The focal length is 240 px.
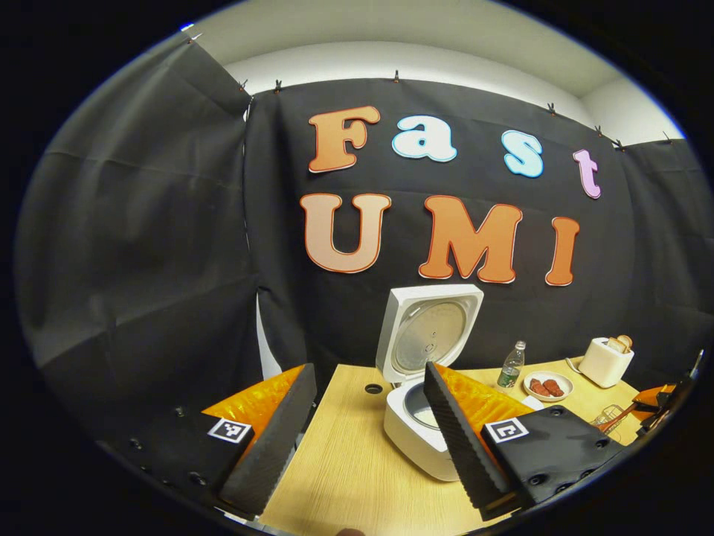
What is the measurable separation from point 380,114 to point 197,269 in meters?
0.879

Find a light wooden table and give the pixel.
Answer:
(352, 469)

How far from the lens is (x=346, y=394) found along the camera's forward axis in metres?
0.637

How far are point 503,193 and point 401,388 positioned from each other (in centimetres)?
77.1

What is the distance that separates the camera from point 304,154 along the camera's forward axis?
0.794 metres

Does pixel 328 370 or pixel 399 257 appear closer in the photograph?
pixel 399 257

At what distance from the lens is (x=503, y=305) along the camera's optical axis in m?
0.741

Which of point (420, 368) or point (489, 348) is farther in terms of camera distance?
point (489, 348)

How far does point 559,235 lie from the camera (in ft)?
2.167

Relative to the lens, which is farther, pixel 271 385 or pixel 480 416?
pixel 271 385

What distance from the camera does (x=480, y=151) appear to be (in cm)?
67.9

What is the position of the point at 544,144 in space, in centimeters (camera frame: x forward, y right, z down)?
(61.3, 76.2, -58.1)

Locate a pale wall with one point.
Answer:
[410, 59]

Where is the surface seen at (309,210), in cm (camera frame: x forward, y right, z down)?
(83.5, -17.7, -23.9)

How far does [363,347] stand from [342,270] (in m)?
0.359

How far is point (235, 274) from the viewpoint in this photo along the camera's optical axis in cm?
78.4

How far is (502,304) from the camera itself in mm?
741

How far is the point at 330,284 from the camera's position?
87.9 centimetres

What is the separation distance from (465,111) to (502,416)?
103.3cm
